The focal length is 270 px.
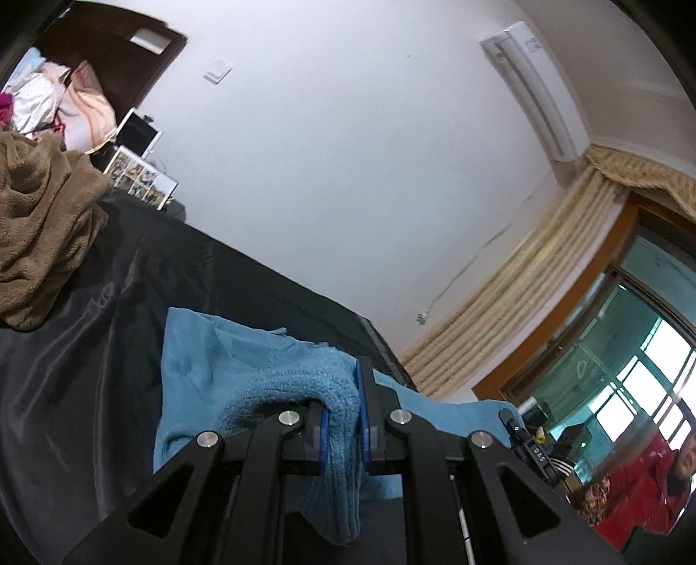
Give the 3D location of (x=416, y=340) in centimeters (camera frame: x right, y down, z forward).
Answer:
(43.0, 26.6, 152.3)

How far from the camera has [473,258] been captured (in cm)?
130.0

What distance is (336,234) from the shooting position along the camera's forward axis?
3.749 feet

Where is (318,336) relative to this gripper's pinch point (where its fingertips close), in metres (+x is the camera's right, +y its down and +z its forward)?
(-0.056, 0.058, 0.467)

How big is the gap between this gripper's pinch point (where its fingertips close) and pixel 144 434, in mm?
214

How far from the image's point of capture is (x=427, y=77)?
81.3cm

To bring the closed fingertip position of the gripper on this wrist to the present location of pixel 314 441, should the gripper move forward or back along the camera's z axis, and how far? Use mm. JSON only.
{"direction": "back", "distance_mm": 59}

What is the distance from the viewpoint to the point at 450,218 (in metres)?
1.18

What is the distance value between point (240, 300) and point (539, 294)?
4.366 ft

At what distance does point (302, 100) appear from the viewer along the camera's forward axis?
0.82 m

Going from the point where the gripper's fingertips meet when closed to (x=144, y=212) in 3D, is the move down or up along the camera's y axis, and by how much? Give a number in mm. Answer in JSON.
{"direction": "up", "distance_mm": 199}

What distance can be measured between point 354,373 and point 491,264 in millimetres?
1483

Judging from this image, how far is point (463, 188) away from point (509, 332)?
2.426 ft

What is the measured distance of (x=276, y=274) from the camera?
67.9 cm

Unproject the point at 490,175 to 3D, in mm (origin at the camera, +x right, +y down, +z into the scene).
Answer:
(717, -583, 1075)

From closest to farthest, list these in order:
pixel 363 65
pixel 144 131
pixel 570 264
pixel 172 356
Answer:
pixel 172 356 → pixel 144 131 → pixel 363 65 → pixel 570 264

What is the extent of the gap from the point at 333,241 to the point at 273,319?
0.71 metres

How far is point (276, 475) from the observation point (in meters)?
0.05

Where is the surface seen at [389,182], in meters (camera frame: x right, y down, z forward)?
(0.197, -0.475, 1.053)

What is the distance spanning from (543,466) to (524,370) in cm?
113.2

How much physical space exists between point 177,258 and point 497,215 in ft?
4.57

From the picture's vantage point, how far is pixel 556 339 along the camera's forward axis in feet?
3.38

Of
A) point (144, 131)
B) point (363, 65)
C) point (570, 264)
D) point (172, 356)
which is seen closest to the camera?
point (172, 356)

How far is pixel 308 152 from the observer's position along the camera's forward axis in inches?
37.06

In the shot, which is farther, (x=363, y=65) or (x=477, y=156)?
(x=477, y=156)

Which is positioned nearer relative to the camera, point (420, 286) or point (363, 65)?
point (363, 65)

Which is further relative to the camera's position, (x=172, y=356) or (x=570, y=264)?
(x=570, y=264)
